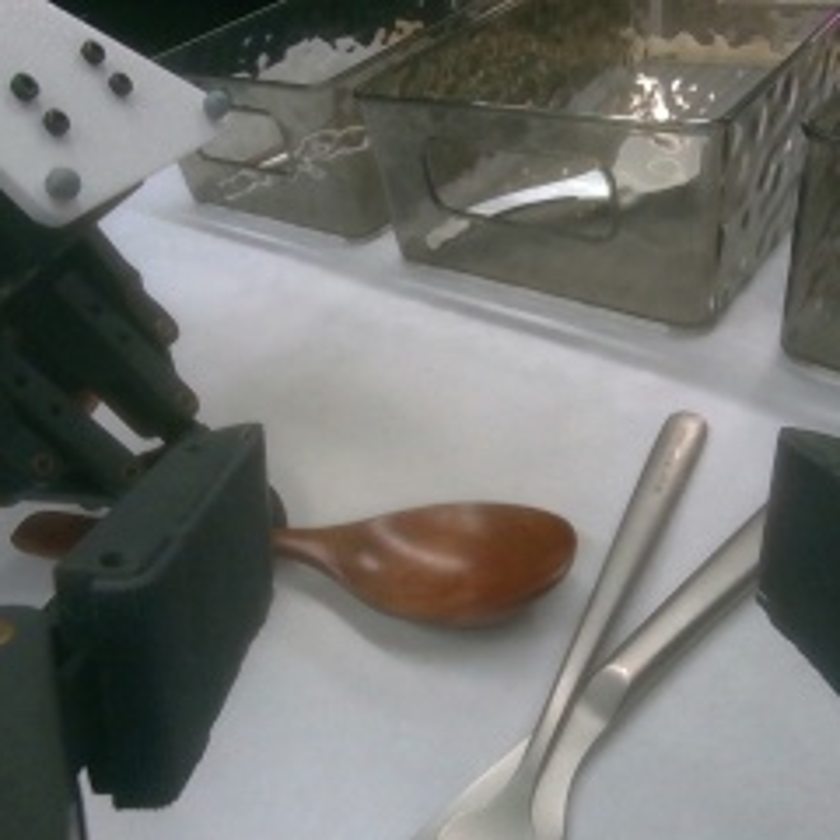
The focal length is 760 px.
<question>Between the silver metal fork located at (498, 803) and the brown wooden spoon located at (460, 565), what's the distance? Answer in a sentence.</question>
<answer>The estimated distance from the brown wooden spoon located at (460, 565) to the silver metal fork located at (498, 803) is 5.5 cm.</answer>
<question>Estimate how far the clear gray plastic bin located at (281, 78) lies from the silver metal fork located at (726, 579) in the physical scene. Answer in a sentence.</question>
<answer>distance from the silver metal fork located at (726, 579) to the clear gray plastic bin located at (281, 78) is roughly 40.4 cm</answer>
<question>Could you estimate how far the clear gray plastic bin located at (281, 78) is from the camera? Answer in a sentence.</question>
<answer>The depth at the clear gray plastic bin located at (281, 78) is 46.1 cm.</answer>
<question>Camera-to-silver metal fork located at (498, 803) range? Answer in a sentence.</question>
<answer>The estimated depth of the silver metal fork located at (498, 803) from the camera is 16.5 cm.</answer>
